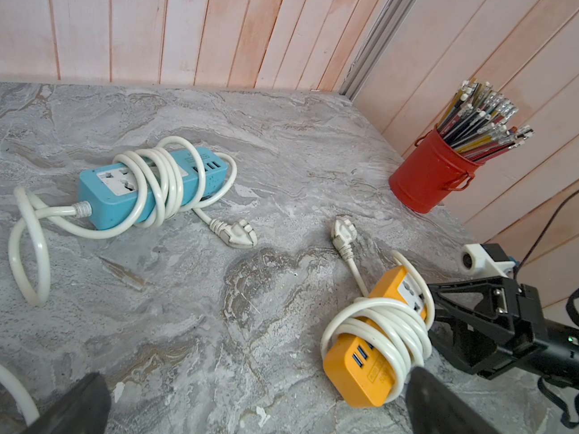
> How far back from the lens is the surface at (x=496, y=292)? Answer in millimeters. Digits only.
356
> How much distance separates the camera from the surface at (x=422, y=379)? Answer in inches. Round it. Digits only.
4
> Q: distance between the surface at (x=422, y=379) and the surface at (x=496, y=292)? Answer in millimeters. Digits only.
321
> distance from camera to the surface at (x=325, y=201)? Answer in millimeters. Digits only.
459
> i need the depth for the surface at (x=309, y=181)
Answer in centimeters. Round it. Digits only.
47
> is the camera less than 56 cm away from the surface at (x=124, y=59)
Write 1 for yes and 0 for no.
1
